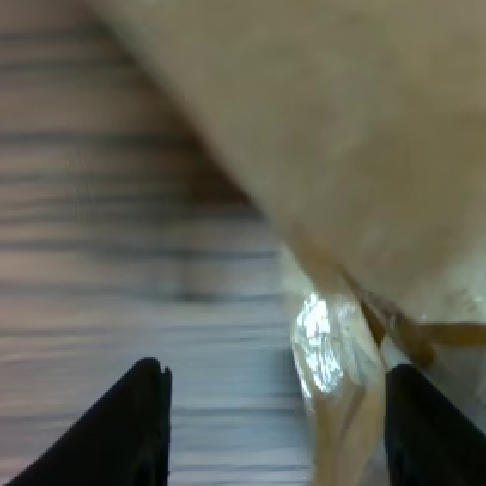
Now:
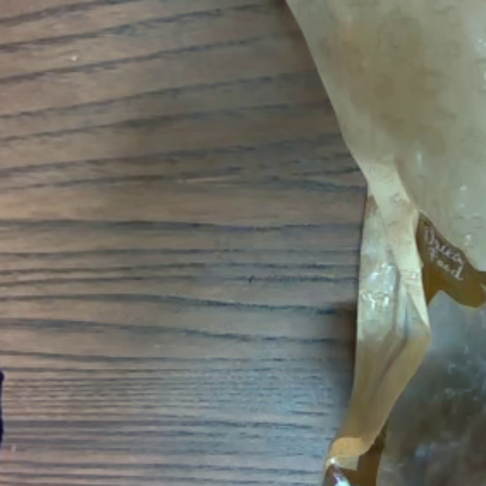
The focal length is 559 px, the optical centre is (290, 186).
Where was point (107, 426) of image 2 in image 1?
[26, 422]
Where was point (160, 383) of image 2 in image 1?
[99, 362]
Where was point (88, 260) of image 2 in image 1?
out of view
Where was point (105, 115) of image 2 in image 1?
out of view
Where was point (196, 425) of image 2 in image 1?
hidden
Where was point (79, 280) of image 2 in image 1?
out of view
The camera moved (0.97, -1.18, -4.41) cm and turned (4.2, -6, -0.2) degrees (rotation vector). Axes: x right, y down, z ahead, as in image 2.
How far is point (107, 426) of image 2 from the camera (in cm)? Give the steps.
Match in image 1: (26, 422)
Lens distortion: small
With the camera's turn undone = (26, 422) rotated by (-4.2, 6, 0.2) degrees = (86, 460)
Shift in y = 460 - 426 = 34 px
Pixels from centre = 460 - 186 = 274 px
Depth = (focal length * move down - pixels from centre * move ahead) / shift = (559 * (-1.18) - 274 * (-4.41)) / 34 = (-659.62 - (-1208.34)) / 34 = 548.72 / 34 = 16.1 cm
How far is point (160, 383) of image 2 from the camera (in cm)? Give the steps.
Match in image 1: (99, 362)
Lens distortion: small
With the camera's turn undone = (99, 362) rotated by (-4.2, 6, 0.2) degrees = (158, 402)
Shift in y = 402 - 383 = 19 px
Pixels from centre = 402 - 186 = 216 px
Depth = (focal length * move down - pixels from centre * move ahead) / shift = (559 * (-1.18) - 216 * (-4.41)) / 19 = (-659.62 - (-952.56)) / 19 = 292.94 / 19 = 15.4 cm
